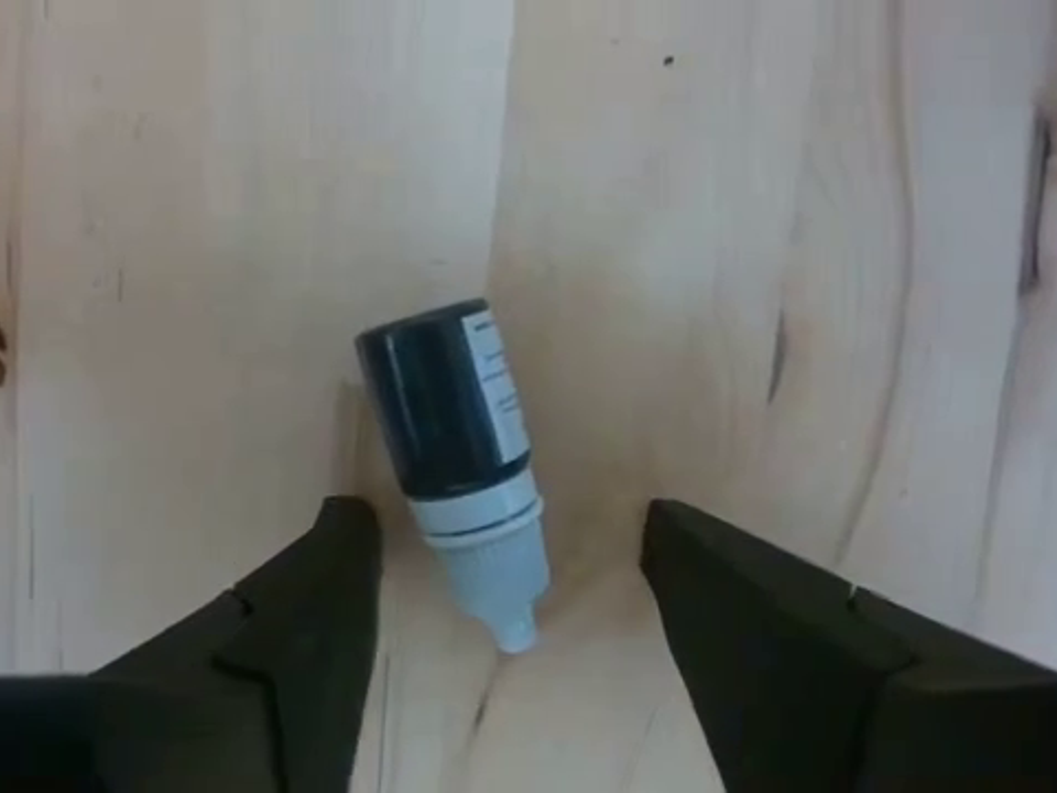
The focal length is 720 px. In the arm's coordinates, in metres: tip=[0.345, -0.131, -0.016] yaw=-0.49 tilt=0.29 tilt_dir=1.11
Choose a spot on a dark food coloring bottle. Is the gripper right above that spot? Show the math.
Dark food coloring bottle: at (452, 441)
Spot straight below the gripper: (519, 525)
Error right in the image ≈ -0.010 m
Error up in the image ≈ 0.015 m
Image right, in the arm's axes = (cos(yaw), sin(yaw)) = (cos(-0.49), sin(-0.49)) = (0.882, -0.471)
Image up, in the arm's axes = (-sin(yaw), cos(yaw)) = (0.471, 0.882)
Move = error right × image right + error up × image up = -0.010 × (0.882, -0.471) + 0.015 × (0.471, 0.882) = (-0.002, 0.018) m
Goal = tip + move = (0.345, -0.131) + (-0.002, 0.018) = (0.343, -0.113) m
Distance to move = √((-0.002)² + 0.018²) = 0.018 m
Lined up (within 0.02 m)? 0.018 < 0.02, so yes
